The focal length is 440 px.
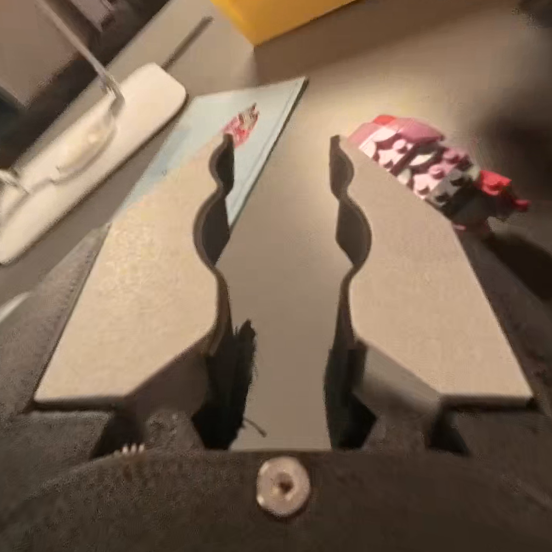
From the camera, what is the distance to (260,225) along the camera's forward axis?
249 millimetres

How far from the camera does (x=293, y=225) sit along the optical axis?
235mm

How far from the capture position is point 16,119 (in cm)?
340.8

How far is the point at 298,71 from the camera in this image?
1.015 feet

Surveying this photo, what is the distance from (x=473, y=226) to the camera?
0.519ft

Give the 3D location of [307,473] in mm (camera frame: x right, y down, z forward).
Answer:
(4, 22, 58)

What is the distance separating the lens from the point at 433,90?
0.227m

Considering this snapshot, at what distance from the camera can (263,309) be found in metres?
0.220

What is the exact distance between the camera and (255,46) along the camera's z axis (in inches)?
14.49

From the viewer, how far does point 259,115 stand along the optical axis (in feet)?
1.005
